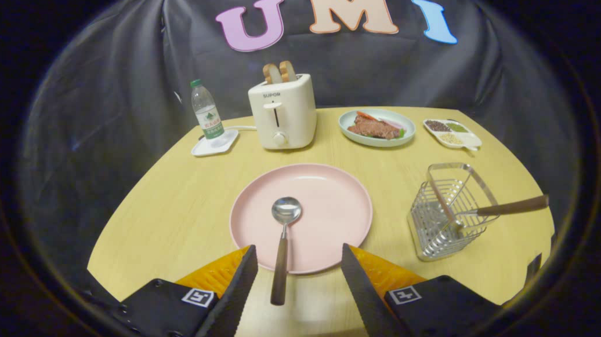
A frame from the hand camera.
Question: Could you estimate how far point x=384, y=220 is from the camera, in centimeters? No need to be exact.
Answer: 25 cm or so.

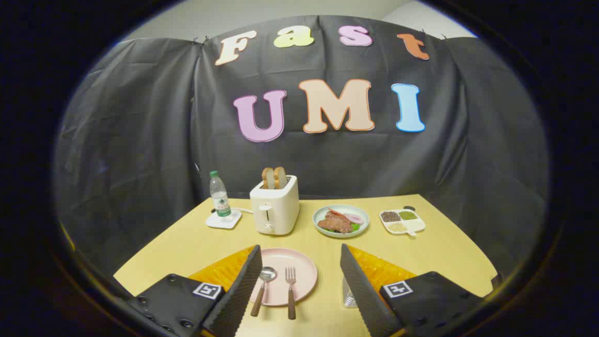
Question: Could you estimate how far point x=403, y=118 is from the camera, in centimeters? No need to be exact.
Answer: 73 cm or so.

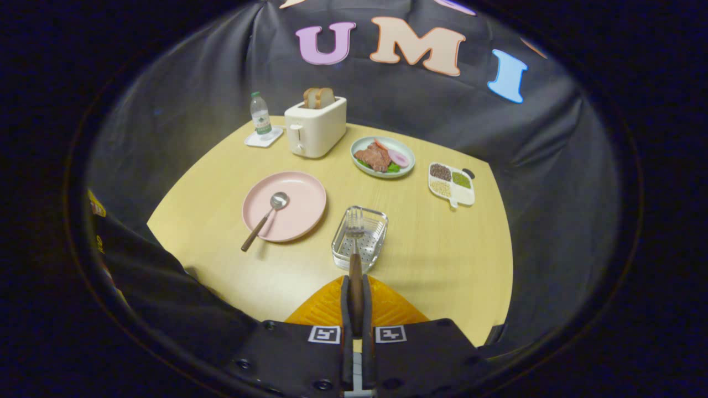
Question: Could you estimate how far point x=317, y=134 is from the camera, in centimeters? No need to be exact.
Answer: 45 cm or so.

